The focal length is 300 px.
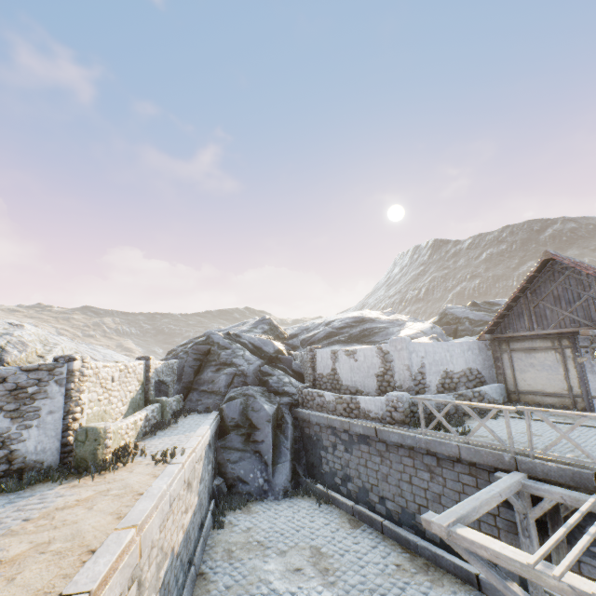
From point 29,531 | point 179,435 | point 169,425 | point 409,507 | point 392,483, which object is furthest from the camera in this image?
point 169,425

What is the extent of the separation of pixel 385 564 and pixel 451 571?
68.6 inches

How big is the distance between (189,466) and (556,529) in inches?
354

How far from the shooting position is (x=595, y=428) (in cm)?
912

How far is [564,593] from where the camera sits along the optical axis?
3.82 m

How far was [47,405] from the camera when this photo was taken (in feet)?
27.2

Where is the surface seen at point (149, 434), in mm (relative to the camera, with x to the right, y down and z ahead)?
(-6059, 5565, 12156)

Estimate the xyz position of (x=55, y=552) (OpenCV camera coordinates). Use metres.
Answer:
(-3.78, 3.97, 4.64)

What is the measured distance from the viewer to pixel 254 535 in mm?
10391

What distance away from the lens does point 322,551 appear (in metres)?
9.33

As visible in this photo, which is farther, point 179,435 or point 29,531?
point 179,435

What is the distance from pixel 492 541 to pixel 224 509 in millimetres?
10937

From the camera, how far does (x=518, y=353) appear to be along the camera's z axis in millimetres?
12617

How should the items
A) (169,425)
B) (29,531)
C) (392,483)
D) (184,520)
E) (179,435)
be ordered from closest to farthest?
(29,531), (184,520), (392,483), (179,435), (169,425)

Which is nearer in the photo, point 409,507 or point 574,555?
point 574,555

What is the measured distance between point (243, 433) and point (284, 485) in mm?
3012

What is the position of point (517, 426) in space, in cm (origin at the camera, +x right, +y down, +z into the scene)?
(734, 428, 997)

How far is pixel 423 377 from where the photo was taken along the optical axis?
12.0 m

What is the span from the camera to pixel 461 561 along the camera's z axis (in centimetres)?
800

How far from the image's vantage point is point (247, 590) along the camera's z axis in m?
7.95

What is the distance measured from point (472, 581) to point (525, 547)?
219cm

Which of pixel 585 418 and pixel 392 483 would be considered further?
pixel 392 483

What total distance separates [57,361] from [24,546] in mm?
5180
